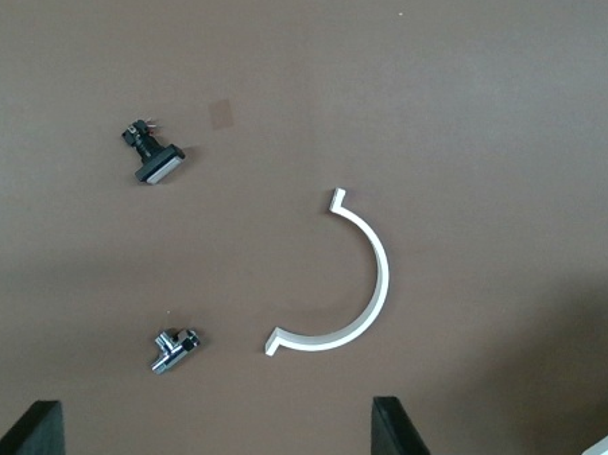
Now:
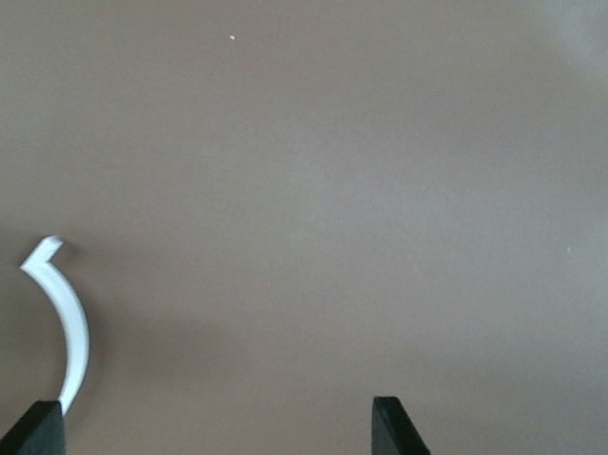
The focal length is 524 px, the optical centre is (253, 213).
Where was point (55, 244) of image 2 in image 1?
[341, 192]
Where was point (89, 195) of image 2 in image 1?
[348, 154]
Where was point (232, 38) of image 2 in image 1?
[401, 14]
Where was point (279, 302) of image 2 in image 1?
[496, 177]
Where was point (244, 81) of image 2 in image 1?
[420, 39]
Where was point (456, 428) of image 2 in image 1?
out of view
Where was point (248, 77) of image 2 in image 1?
[421, 35]
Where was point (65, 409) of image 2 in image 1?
[385, 289]
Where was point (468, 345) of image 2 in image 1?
out of view
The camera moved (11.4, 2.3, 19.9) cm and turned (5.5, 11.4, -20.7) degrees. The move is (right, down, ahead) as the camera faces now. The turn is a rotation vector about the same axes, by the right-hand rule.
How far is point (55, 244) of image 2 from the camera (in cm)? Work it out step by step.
Match in image 1: (341, 192)
Lens distortion: small
Without the rotation = (341, 192) rotated by (-5.5, -11.4, 20.7) degrees = (231, 255)
Shift in x = 231 − 55 = 176 px
Pixels from centre = 231 − 253 = -22 px
Depth = (focal length × move right − pixels from centre × move ahead) ÷ shift = (524 × 11.4 − (-22) × 19.9) ÷ 176 = (5973.6 − (-437.8)) ÷ 176 = 6411.4 ÷ 176 = 36.4 cm
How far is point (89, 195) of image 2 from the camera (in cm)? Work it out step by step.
Match in image 1: (348, 154)
Lens distortion: small
Without the rotation = (348, 154) rotated by (-5.5, -11.4, 20.7) degrees = (250, 222)
Shift in x = 250 − 89 = 161 px
Pixels from centre = 250 − 253 = -3 px
Depth = (focal length × move right − pixels from centre × move ahead) ÷ shift = (524 × 11.4 − (-3) × 19.9) ÷ 161 = (5973.6 − (-59.7)) ÷ 161 = 6033.3 ÷ 161 = 37.5 cm
